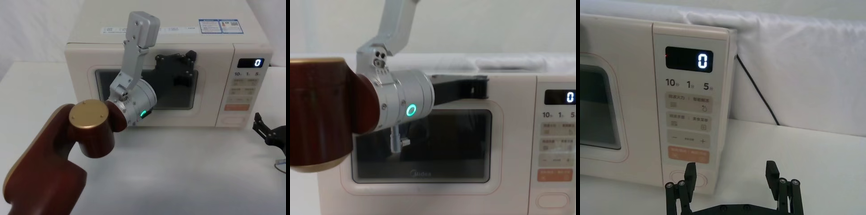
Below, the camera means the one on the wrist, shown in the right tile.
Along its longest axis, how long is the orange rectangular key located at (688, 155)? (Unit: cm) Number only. 5.8
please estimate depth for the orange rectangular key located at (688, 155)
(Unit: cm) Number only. 24.5
